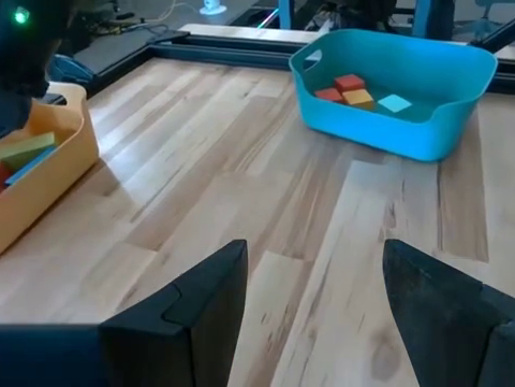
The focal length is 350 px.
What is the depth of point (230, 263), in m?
0.085
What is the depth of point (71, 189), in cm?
37.0
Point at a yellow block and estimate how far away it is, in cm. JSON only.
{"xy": [357, 97], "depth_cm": 42.0}
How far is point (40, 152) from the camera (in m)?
0.370
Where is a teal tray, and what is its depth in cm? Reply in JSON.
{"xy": [439, 73], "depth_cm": 42.6}
